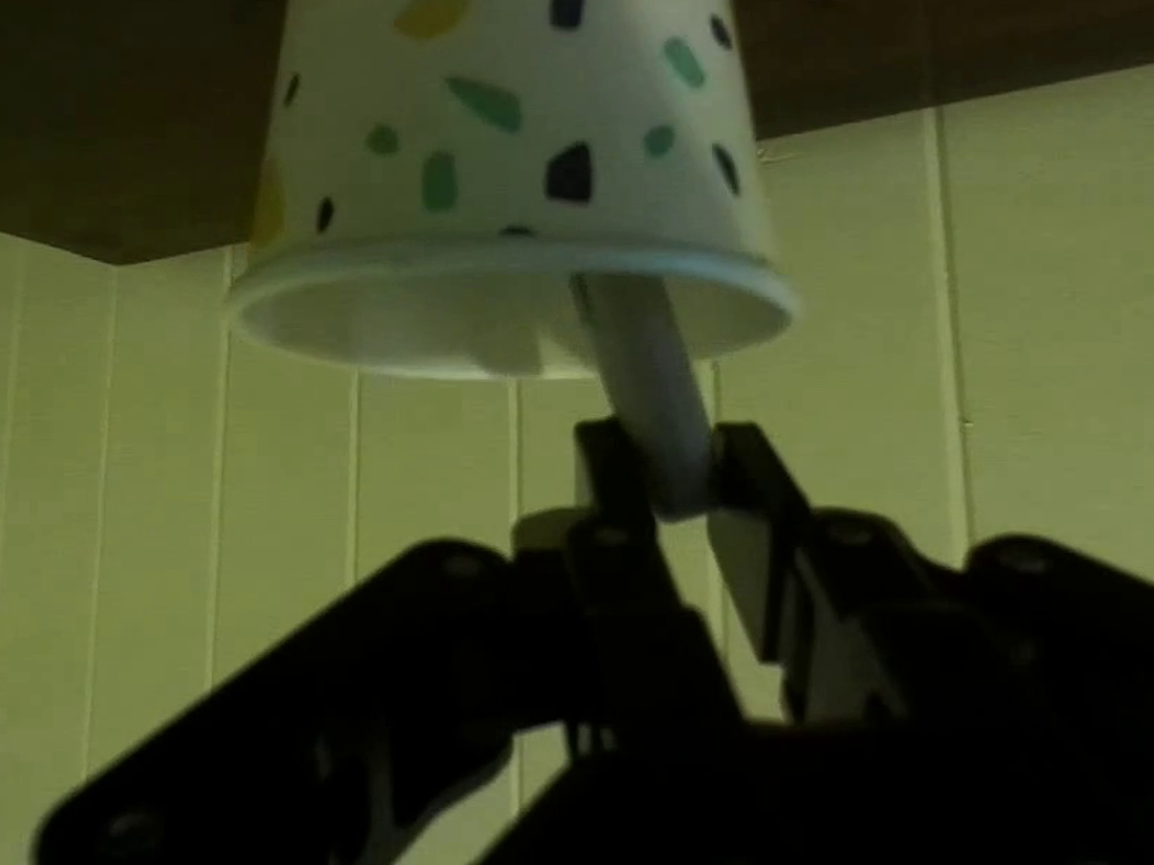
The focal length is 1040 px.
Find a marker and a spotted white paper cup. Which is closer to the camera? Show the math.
Marker: at (644, 375), depth ≈ 16.1 cm
Spotted white paper cup: at (500, 56), depth ≈ 13.8 cm
Compare the depths: 13.8 < 16.1
Closer: spotted white paper cup
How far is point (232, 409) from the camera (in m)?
0.52
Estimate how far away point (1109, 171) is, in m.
0.34
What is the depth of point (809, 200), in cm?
38.2
